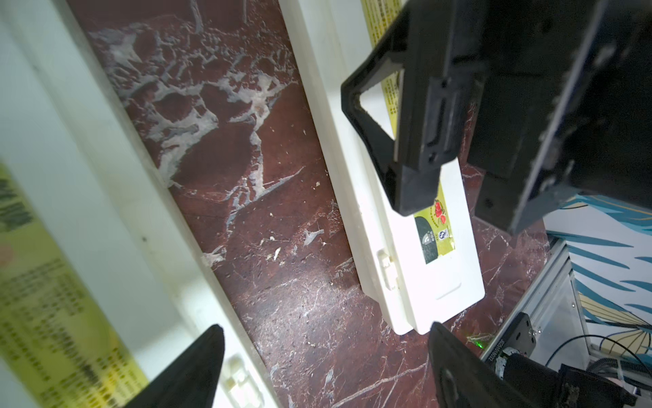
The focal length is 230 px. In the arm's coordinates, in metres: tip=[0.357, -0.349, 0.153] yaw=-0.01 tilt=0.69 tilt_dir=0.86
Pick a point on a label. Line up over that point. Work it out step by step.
Label: at (64, 352)
Where the gripper would land: (258, 267)
Gap right in the picture ≈ -0.095 m
Gap up in the picture ≈ -0.005 m
Picture right, in the arm's axes = (cos(yaw), sin(yaw)) = (cos(-0.01), sin(-0.01)) = (1.000, -0.010)
Picture up, in the arm's axes = (-sin(yaw), cos(yaw)) = (0.010, 1.000)
Move = gap right × picture right + gap up × picture up = -0.095 × (1.000, -0.010) + (-0.005) × (0.010, 1.000) = (-0.095, -0.004) m
Goal = tip + move = (0.357, -0.349) + (-0.095, -0.004) = (0.262, -0.353) m
Distance to move = √((-0.095)² + (-0.004)²) = 0.095 m
Lined up before moving (within 0.02 m)? 0.095 ≥ 0.02, so no
